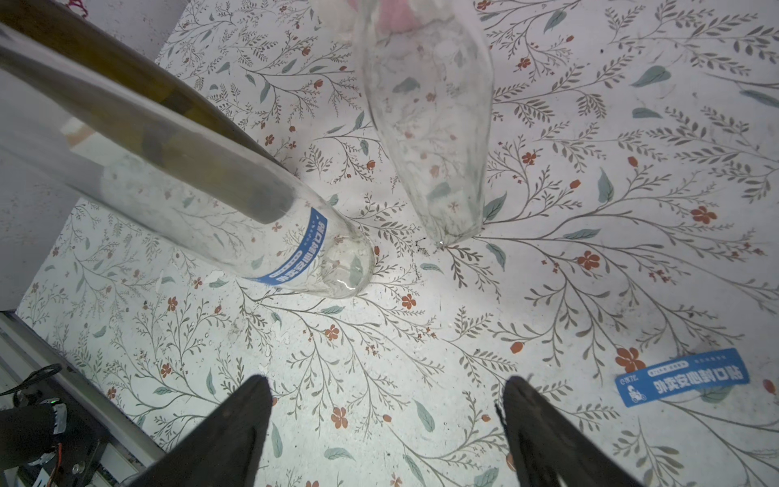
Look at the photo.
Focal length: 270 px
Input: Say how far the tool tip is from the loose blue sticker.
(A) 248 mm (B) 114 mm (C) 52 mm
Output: A
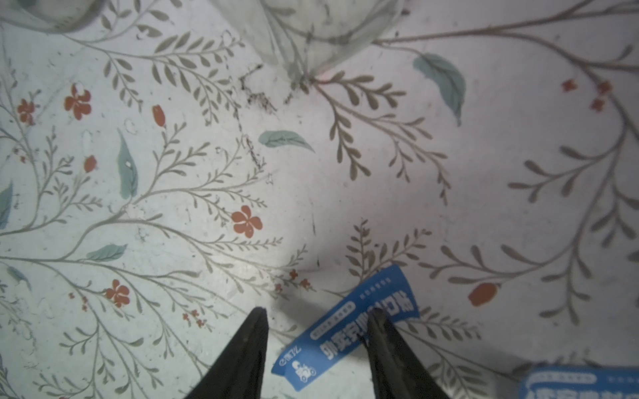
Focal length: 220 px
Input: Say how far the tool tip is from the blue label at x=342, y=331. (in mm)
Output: 15 mm.
